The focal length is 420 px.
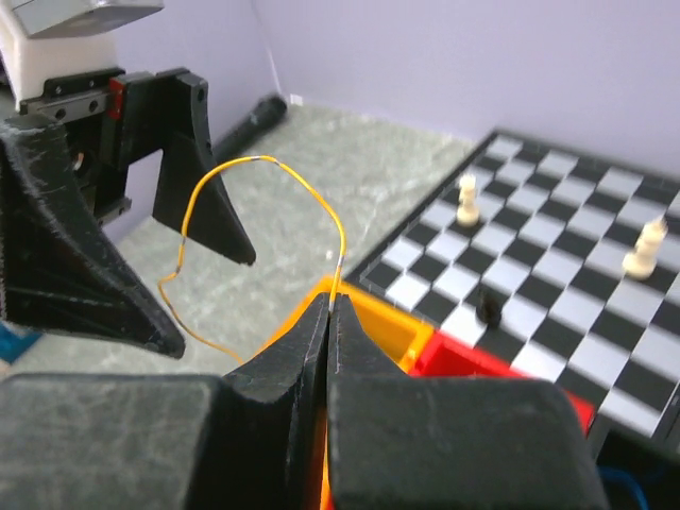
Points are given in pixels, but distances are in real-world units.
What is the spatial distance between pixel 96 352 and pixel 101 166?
1.212 ft

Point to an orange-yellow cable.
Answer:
[243,159]

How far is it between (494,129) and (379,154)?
16.8 cm

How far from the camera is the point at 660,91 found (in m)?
0.42

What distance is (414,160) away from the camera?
23.93 inches

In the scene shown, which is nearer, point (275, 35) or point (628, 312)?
point (628, 312)

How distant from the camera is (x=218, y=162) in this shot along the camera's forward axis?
0.69 meters

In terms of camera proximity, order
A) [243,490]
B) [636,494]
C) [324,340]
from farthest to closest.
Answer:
[636,494] → [324,340] → [243,490]

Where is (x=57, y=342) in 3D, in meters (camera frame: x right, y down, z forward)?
(-0.376, 0.116, 0.535)

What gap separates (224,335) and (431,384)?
18.90 inches

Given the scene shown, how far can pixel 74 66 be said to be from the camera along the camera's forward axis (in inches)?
7.25

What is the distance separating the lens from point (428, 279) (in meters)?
0.44

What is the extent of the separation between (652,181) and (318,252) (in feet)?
1.28

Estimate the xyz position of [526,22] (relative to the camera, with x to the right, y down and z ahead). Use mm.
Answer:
(199, -256, 460)

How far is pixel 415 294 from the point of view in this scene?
1.420 ft

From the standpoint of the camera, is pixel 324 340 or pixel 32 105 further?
pixel 32 105

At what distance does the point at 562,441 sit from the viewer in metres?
0.03

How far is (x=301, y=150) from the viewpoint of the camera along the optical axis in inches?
27.28
